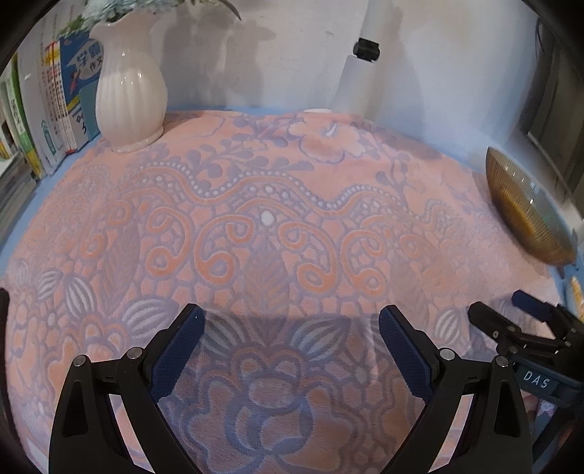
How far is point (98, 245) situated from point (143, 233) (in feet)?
0.132

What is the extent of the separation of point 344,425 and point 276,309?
0.075 m

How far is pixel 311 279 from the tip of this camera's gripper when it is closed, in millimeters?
19

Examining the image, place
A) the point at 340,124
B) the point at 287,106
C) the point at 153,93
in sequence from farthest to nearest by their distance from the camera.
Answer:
the point at 287,106, the point at 340,124, the point at 153,93

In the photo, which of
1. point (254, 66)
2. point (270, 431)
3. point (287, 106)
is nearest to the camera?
point (270, 431)

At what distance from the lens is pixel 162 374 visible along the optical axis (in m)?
0.062

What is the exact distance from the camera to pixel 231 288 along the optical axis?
0.123m

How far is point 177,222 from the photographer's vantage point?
0.145 metres

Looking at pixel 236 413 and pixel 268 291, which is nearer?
pixel 236 413

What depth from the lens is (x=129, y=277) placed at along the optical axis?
0.371 feet

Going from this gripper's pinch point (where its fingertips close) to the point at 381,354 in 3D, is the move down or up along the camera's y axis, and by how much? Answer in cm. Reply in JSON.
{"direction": "down", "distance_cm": 2.9}

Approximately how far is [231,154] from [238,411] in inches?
8.20

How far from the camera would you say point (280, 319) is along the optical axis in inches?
4.60

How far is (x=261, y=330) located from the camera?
0.365ft

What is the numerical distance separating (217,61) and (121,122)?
202mm

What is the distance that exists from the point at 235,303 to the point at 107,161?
0.745 ft

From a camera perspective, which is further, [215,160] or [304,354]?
[215,160]

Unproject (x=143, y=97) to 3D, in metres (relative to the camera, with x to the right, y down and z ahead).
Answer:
(-0.152, -0.152, 0.158)

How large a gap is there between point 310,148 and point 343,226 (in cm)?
10.6

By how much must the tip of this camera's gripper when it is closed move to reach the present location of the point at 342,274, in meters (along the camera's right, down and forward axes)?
(0.034, -0.015, 0.010)

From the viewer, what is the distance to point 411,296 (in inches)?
5.35

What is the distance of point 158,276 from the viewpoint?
11.8 cm

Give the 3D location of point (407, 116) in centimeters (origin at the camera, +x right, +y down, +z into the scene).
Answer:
(22.1, -23.7, 32.8)

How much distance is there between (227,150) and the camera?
0.677ft

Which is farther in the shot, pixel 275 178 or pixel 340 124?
pixel 340 124

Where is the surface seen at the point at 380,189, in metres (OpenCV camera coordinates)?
(0.091, -0.054, 0.207)

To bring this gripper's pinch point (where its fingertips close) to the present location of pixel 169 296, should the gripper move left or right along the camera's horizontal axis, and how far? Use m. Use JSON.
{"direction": "left", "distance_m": 0.068}
